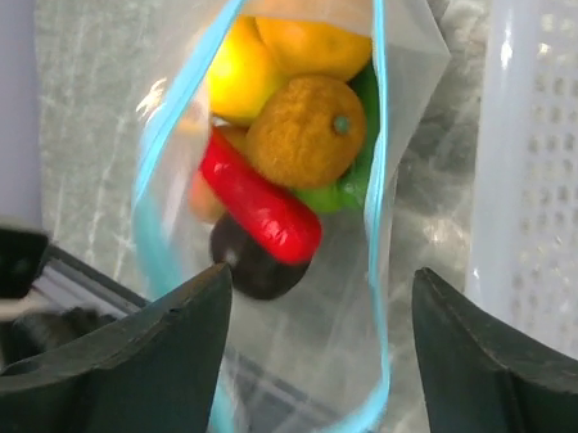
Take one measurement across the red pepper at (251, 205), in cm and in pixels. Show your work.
Actual span ≈ 2.8 cm
Opposite edges: (237, 223), (269, 184)
Span in the image = √((269 - 237)² + (223 - 184)²) = 50 px
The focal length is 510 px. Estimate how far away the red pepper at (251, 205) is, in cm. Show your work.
Distance = focal length × actual span / span in the image = 510 × 2.8 / 50 = 28.6 cm
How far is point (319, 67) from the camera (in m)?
0.260
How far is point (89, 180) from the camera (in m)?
0.557
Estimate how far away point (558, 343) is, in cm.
22.1
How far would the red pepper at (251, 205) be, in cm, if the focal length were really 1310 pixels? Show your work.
Distance = focal length × actual span / span in the image = 1310 × 2.8 / 50 = 73.4 cm
